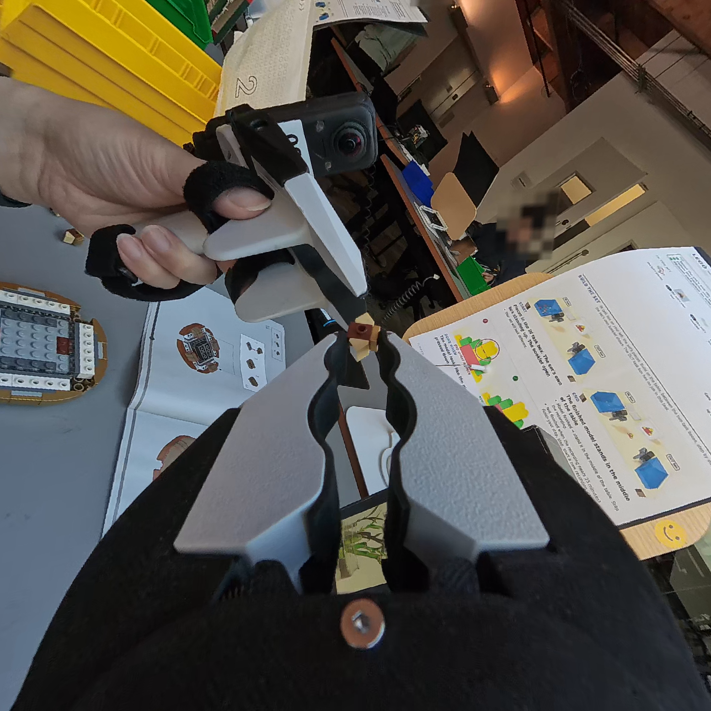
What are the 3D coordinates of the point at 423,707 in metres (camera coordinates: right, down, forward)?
(0.008, 0.041, 0.041)

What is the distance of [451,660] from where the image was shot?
0.147 ft

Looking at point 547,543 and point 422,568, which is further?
point 422,568

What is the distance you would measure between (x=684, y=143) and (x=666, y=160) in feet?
0.65

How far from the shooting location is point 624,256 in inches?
17.96

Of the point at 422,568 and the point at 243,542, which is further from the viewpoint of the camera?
the point at 422,568

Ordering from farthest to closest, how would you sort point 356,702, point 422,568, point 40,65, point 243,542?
point 40,65
point 422,568
point 243,542
point 356,702

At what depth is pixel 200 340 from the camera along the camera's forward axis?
0.42 metres

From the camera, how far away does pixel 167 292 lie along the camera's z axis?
0.738 feet

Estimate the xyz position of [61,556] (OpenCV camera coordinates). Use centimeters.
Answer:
(-19.1, 13.2, 24.4)

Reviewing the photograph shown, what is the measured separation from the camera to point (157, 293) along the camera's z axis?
220 mm

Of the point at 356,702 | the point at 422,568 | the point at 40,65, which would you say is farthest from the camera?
the point at 40,65

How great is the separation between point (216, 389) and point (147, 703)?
0.37 meters

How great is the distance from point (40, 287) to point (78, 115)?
0.20m

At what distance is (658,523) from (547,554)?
416 millimetres

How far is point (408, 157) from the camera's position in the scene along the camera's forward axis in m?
2.41

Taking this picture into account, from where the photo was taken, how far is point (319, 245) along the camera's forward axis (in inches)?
6.47

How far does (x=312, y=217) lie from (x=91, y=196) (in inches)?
5.01

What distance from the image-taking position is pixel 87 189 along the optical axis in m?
0.20

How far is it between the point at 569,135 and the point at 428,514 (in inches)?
232.69

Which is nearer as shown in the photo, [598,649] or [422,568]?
[598,649]

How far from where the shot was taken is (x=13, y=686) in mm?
202

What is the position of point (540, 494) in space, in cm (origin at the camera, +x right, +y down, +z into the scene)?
(3.7, 2.7, 7.0)
